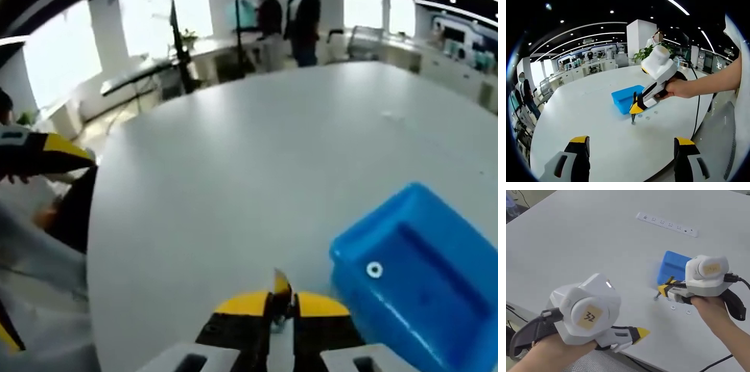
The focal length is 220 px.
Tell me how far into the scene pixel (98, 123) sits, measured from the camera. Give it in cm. 296.1
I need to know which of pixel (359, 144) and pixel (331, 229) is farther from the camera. pixel (359, 144)
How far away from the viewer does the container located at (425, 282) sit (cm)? 14.2
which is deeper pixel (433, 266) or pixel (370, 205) pixel (370, 205)
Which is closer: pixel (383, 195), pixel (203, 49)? pixel (383, 195)
